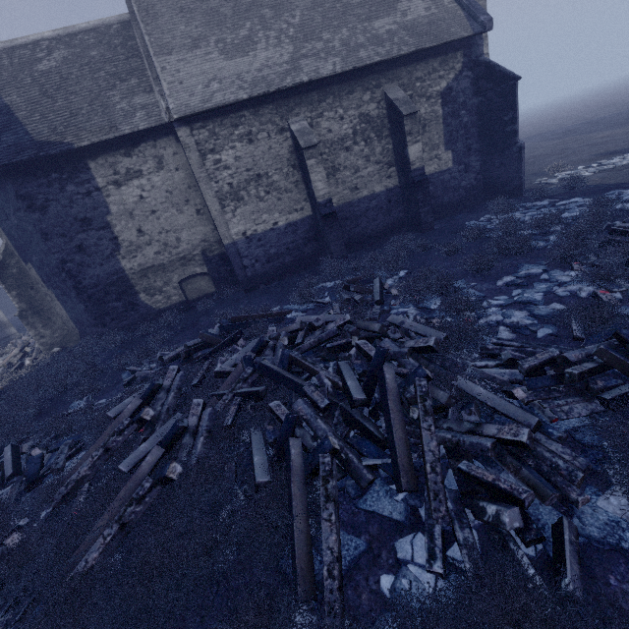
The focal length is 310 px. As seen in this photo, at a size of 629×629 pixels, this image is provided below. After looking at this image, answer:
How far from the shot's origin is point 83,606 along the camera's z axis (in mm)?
3545

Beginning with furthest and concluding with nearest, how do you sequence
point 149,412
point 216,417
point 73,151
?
point 73,151 > point 149,412 > point 216,417

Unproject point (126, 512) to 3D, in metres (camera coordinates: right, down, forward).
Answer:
(-2.55, 2.69, 4.27)

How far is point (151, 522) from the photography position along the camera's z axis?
4039mm

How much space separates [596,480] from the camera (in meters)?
3.41

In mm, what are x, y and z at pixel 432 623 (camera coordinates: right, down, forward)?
(995, 2597, 2643)

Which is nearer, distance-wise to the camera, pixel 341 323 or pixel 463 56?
pixel 341 323

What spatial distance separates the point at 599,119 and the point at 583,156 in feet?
77.1

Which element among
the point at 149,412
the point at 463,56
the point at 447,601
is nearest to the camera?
the point at 447,601

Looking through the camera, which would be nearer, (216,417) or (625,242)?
(216,417)

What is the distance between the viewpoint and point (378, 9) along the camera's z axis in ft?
42.6

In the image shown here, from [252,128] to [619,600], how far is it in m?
14.3

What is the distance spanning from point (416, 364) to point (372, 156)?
11.4 meters

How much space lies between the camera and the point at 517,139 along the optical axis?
1395 centimetres

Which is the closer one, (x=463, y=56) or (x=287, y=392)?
(x=287, y=392)

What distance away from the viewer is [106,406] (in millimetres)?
7590

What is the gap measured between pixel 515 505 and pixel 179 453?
4799 millimetres

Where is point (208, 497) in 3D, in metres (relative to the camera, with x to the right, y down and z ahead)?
(-1.48, 2.56, 4.39)

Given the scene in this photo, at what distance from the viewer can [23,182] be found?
11.2m

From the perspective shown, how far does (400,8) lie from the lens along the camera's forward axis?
13.1 m

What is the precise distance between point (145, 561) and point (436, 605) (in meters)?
3.07

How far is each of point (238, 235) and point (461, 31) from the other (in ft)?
40.1

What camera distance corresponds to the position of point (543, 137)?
3409 centimetres
